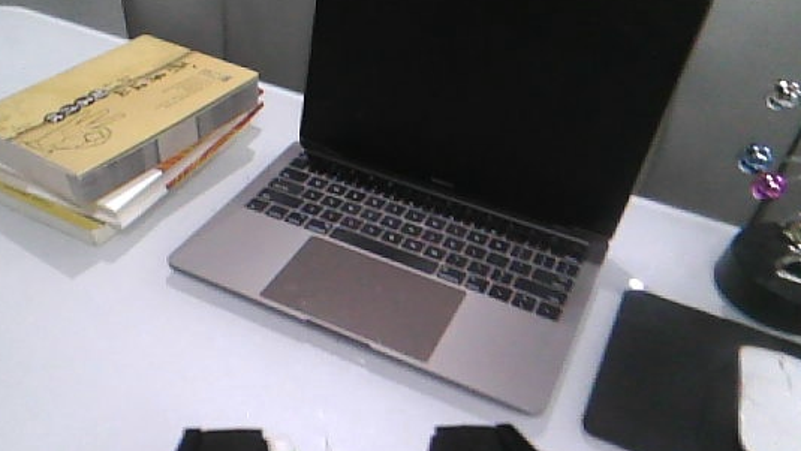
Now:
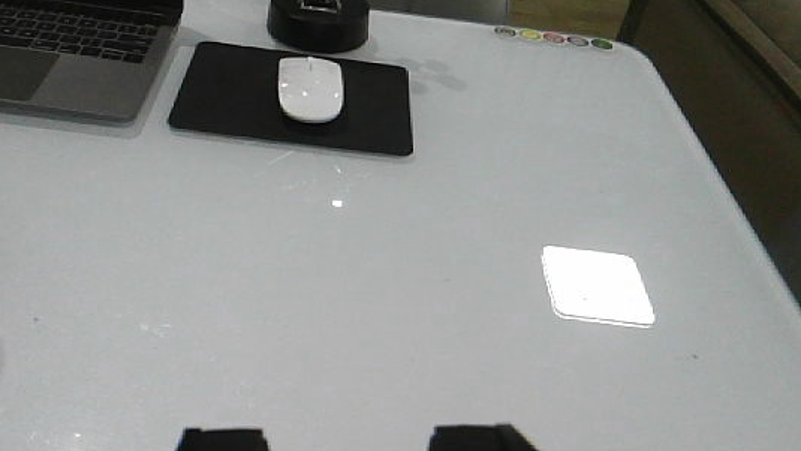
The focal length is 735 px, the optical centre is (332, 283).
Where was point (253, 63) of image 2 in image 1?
[697, 341]
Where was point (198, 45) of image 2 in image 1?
[625, 294]
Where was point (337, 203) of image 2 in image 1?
out of view
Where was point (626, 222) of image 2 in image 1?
out of view
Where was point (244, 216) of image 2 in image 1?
out of view
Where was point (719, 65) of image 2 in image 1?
out of view
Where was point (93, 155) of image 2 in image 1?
out of view
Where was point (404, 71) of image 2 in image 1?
out of view
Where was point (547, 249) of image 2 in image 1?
out of view
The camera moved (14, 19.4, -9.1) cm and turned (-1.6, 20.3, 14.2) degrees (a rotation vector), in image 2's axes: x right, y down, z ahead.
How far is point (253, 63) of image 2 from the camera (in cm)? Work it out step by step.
Same point in image 1: (697, 341)
Lens distortion: small
Without the rotation = (697, 341) rotated by (1.6, -20.3, -14.2) degrees = (413, 264)
Parallax in y = 264 - 63 = 201 px
Pixels from centre = 264 - 283 = -19 px
Depth = (focal length * move down - pixels from centre * move ahead) / parallax = (735 * 19.4 - (-19) * (-9.1)) / 201 = (14259 - 172.9) / 201 = 14086.1 / 201 = 70.1 cm
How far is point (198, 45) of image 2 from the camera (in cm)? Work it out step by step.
Same point in image 1: (625, 294)
Lens distortion: small
Without the rotation = (625, 294) rotated by (1.6, -20.3, -14.2) degrees = (345, 237)
Parallax in y = 237 - 45 = 192 px
Pixels from centre = 237 - 283 = -46 px
Depth = (focal length * move down - pixels from centre * move ahead) / parallax = (735 * 19.4 - (-46) * (-9.1)) / 192 = (14259 - 418.6) / 192 = 13840.4 / 192 = 72.1 cm
